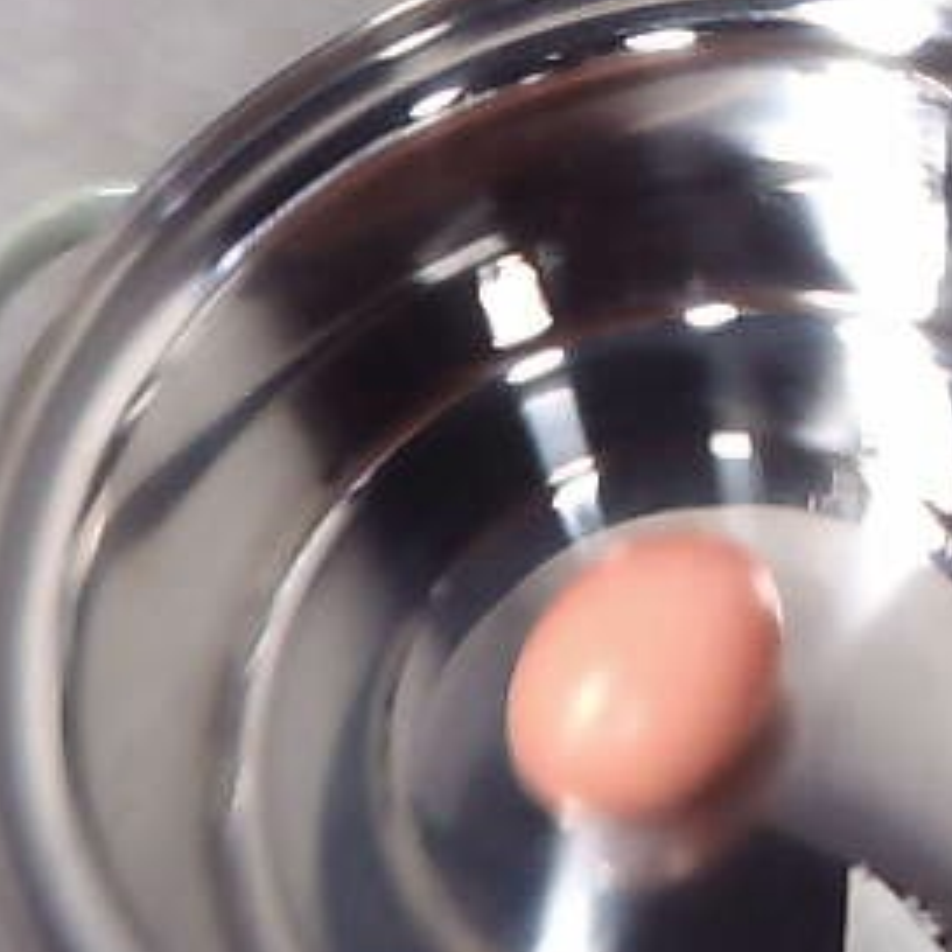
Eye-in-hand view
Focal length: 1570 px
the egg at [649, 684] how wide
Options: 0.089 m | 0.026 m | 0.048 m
0.048 m
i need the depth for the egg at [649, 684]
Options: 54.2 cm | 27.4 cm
27.4 cm
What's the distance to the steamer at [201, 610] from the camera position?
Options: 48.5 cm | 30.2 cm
30.2 cm
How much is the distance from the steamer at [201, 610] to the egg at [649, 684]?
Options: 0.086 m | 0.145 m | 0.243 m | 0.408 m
0.086 m
